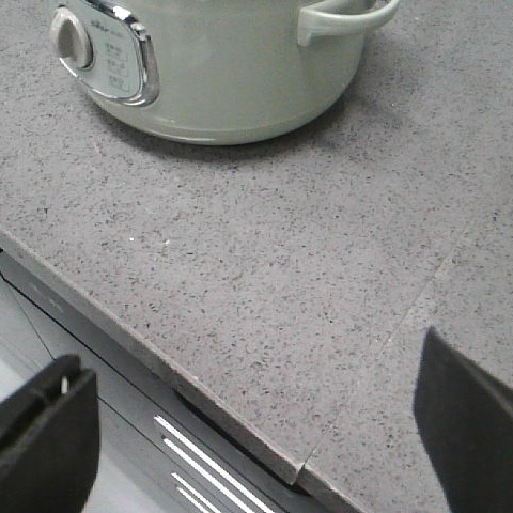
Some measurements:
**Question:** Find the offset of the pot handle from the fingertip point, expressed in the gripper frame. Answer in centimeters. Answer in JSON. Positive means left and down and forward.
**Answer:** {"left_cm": -4.0, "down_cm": -8.5, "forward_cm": 24.2}

